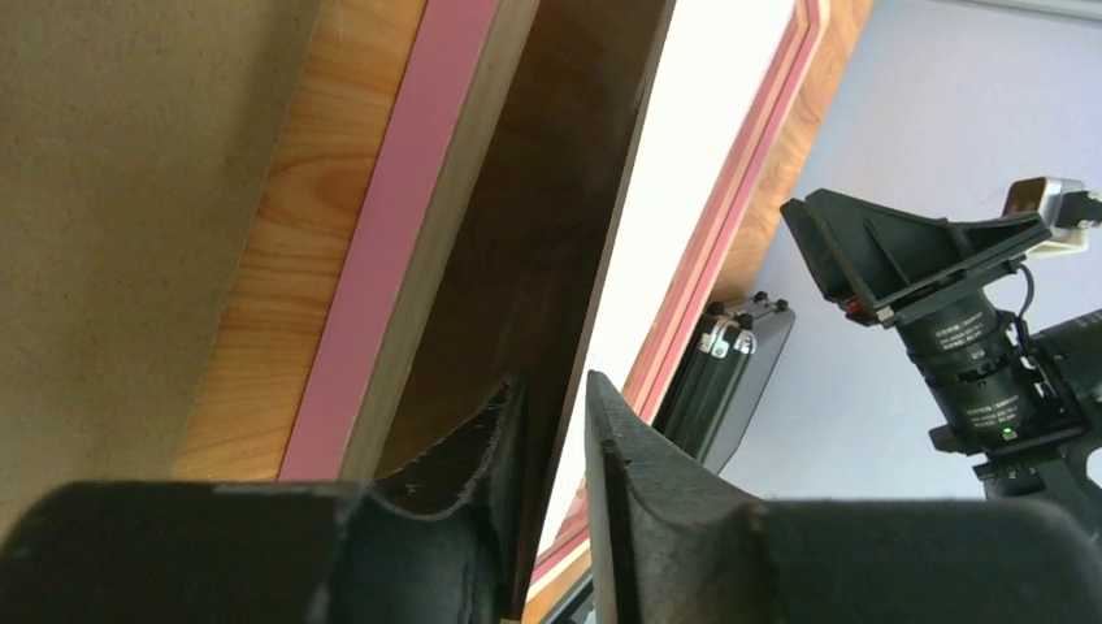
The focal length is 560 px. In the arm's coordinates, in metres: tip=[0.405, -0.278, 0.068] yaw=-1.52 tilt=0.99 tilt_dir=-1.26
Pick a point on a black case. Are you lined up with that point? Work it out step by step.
Black case: pixel (743, 328)
Going straight down, the gripper lands at: (406, 307)
Gap right in the image ≈ 0.298 m
Gap up in the image ≈ -0.188 m
Image right, in the arm's axes = (cos(yaw), sin(yaw)) = (cos(-1.52), sin(-1.52)) = (0.051, -0.999)
Image up, in the arm's axes = (-sin(yaw), cos(yaw)) = (0.999, 0.051)
Move = gap right × image right + gap up × image up = 0.298 × (0.051, -0.999) + (-0.188) × (0.999, 0.051) = (-0.173, -0.307) m
Goal = tip + move = (0.405, -0.278) + (-0.173, -0.307) = (0.232, -0.585) m
Distance to move = √((-0.173)² + (-0.307)²) = 0.352 m
Lined up (within 0.02 m)? 0.352 ≥ 0.02, so no
